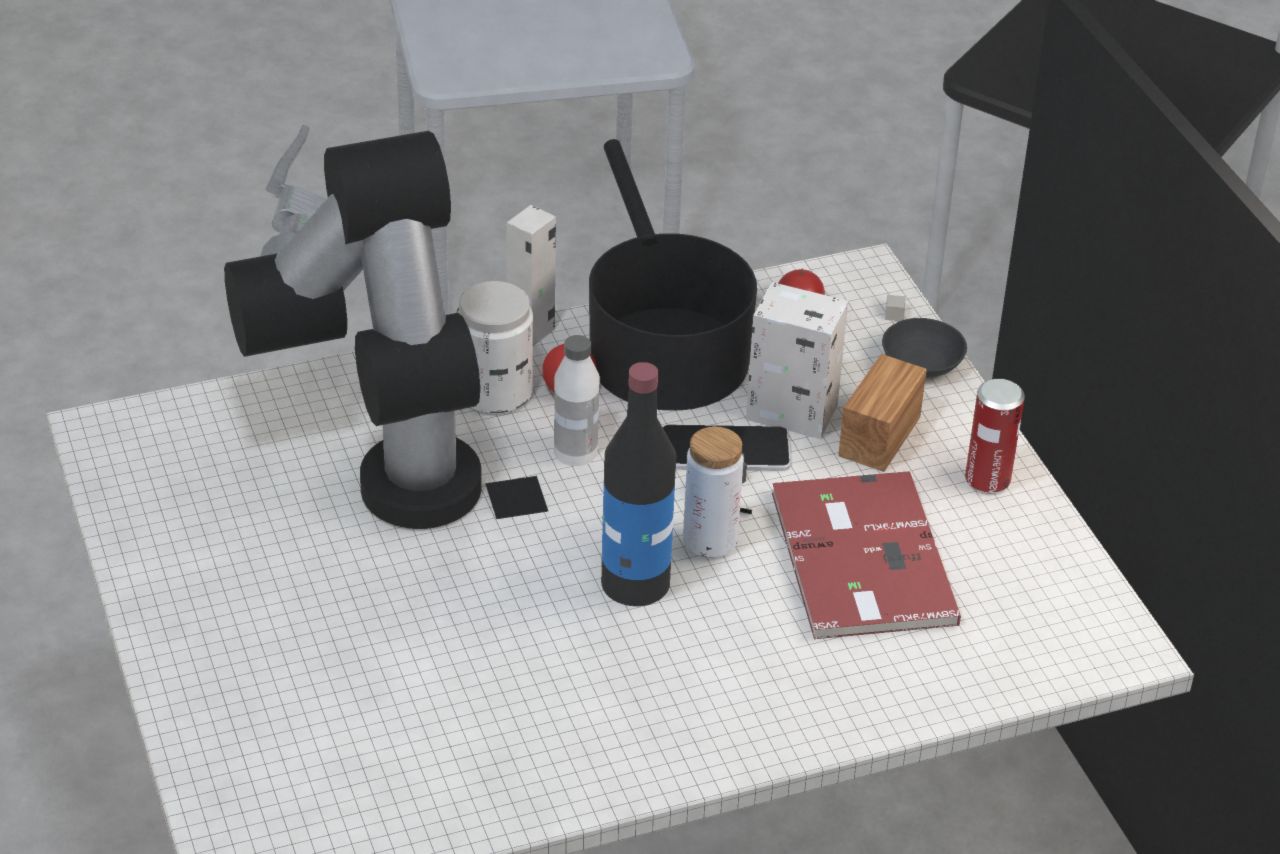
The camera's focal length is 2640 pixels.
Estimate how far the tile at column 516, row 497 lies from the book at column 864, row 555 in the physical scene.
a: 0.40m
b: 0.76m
a: 0.40m

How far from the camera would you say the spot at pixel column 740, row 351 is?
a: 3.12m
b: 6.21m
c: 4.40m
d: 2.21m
a: 3.12m

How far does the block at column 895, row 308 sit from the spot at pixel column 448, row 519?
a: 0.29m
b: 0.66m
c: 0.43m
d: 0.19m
b: 0.66m

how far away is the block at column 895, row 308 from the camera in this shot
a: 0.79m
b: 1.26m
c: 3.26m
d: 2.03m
c: 3.26m

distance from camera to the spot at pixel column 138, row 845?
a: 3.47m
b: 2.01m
a: 3.47m

